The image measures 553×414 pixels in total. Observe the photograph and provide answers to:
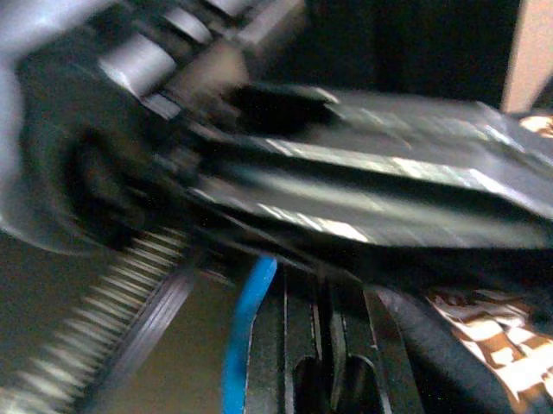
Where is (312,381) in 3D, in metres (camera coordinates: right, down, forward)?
(0.007, 0.034, 0.066)

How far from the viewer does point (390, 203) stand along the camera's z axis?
0.056 m

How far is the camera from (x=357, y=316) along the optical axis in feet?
0.234

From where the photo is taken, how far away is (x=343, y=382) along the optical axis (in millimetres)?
67

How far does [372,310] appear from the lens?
0.074 metres

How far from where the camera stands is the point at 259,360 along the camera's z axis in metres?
0.065

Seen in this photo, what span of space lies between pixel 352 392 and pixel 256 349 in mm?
20

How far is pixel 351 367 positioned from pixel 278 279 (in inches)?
0.95

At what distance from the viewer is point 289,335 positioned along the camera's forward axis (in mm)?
68

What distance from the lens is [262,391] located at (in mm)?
60

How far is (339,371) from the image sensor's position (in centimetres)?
6.7

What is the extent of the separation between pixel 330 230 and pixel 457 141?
0.97 inches

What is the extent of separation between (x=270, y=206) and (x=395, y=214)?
20mm

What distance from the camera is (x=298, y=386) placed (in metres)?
0.064

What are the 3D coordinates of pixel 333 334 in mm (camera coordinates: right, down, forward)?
(11, 26, 70)

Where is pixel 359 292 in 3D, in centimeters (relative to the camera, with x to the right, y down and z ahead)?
(1.8, 2.0, 7.7)
